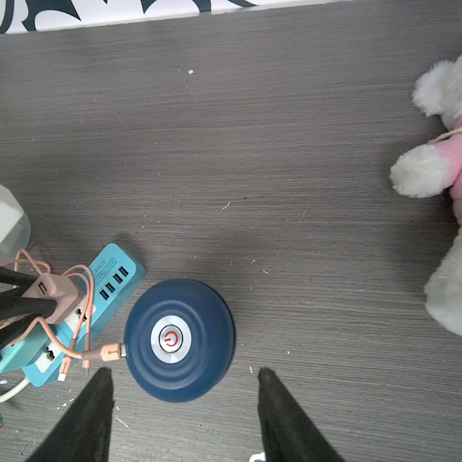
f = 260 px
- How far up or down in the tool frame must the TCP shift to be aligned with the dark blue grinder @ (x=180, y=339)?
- Down by 0.054 meters.
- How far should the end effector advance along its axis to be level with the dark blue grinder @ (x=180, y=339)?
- Approx. 0.067 meters.
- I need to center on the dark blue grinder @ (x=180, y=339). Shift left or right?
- Left.
